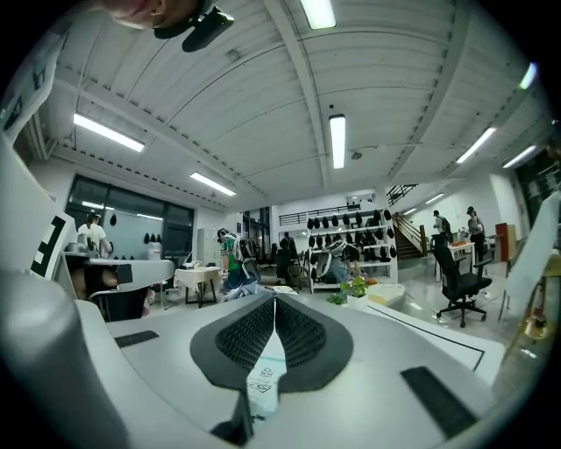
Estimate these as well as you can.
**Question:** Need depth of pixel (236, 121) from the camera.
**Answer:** ~156 centimeters

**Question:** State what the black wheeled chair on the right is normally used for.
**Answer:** Sitting at a desk.

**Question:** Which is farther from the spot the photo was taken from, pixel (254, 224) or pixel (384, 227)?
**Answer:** pixel (254, 224)

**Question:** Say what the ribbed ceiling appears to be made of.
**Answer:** It appears to be made of corrugated metal sheeting.

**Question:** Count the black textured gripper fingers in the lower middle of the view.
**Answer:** There are two black textured gripper fingers.

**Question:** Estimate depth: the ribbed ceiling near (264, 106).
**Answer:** ~137 centimeters

